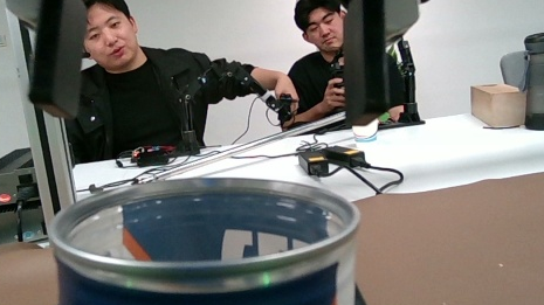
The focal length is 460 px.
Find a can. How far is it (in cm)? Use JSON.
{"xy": [206, 288], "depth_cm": 9.0}
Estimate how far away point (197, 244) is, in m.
0.15
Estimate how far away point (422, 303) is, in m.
0.43
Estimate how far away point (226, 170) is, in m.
1.05
